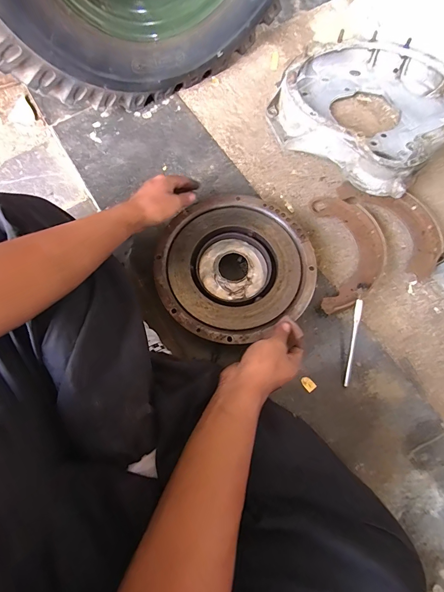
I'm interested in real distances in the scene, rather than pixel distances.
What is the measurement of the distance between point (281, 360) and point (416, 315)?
0.327 meters

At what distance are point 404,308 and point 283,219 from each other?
262 millimetres

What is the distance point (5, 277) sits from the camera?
31.8 cm

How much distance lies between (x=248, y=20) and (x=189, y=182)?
0.421 m

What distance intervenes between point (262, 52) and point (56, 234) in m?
0.748

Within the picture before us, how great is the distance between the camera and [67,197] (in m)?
0.673

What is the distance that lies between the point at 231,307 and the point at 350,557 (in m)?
0.332

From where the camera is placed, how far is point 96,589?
1.050 feet

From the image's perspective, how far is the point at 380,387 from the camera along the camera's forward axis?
55.8 cm

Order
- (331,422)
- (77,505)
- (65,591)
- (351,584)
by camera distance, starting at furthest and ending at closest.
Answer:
1. (331,422)
2. (77,505)
3. (65,591)
4. (351,584)

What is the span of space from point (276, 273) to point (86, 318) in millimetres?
310

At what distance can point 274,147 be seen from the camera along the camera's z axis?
2.363ft

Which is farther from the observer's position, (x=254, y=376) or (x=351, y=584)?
(x=254, y=376)

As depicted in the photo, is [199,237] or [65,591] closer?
[65,591]

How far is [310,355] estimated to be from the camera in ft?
1.864

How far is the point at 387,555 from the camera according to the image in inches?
11.80

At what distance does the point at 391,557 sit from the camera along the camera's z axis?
300mm

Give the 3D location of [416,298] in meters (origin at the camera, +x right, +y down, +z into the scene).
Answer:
(0.339, 0.003, 0.599)

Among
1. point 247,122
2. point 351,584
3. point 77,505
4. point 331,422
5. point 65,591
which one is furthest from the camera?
point 247,122

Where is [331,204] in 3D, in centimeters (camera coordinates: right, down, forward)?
(21.0, -17.9, 64.5)

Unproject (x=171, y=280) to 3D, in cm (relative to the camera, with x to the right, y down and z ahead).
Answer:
(-8.6, -2.8, 54.6)

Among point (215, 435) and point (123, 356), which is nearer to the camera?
point (215, 435)

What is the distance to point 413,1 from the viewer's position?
0.870m
